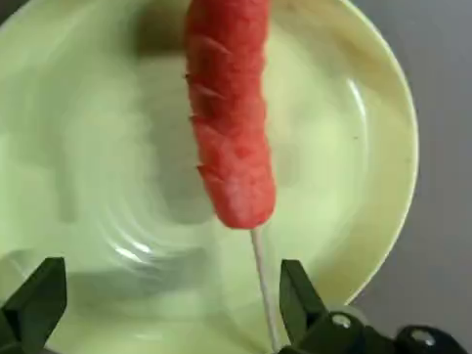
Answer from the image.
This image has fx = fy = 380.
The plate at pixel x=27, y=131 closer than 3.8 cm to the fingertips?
No
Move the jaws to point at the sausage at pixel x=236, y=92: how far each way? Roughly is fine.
2 cm right / 7 cm up
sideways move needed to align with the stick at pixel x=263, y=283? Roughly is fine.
4 cm right
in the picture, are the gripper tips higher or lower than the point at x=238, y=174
Lower
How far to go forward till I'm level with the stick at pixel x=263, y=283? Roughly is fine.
2 cm
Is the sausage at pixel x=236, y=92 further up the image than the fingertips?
Yes
